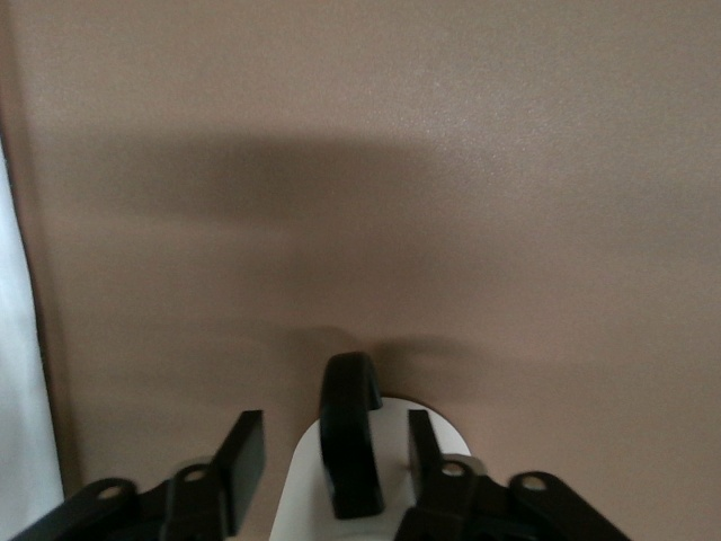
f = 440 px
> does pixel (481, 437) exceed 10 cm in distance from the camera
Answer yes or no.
yes
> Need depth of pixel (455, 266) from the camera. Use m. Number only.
0.183
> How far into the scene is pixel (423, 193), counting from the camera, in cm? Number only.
17.6
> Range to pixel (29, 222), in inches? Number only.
7.3
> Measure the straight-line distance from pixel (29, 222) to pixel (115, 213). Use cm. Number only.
3.9
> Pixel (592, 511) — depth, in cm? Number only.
9.6
